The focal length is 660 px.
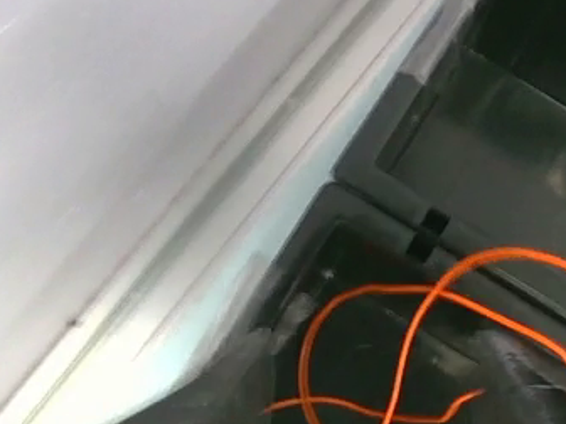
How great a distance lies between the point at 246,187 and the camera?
32.7 cm

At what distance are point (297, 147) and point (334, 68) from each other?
0.047 meters

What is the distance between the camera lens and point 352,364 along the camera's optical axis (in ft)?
0.845

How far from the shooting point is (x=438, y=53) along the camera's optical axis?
0.690 feet

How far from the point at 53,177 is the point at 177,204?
0.099 meters

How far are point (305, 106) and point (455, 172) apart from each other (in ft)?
0.299

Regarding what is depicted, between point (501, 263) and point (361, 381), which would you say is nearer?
point (501, 263)

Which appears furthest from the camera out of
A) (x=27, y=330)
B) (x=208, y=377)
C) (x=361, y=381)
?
(x=27, y=330)

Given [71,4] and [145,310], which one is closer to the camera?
[71,4]

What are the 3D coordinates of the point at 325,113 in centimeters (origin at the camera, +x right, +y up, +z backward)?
(2.2, 4.8, -33.3)

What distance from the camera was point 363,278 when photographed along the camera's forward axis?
225mm

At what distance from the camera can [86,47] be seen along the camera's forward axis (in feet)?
0.663

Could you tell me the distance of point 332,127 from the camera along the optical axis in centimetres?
32.8

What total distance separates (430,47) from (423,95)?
17 mm

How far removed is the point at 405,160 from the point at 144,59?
11.5cm

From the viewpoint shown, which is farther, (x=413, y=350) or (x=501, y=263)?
(x=413, y=350)

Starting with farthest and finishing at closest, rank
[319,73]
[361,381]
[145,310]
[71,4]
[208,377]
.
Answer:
[319,73], [145,310], [361,381], [71,4], [208,377]

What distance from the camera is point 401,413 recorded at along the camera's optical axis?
25.1 cm

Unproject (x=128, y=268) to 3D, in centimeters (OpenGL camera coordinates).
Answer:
(-7.0, -2.7, -31.8)

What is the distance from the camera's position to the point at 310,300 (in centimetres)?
23.4

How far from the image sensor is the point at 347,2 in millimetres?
350

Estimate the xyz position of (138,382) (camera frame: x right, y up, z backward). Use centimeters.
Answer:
(-6.2, -7.5, -29.3)

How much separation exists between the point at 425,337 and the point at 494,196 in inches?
2.75
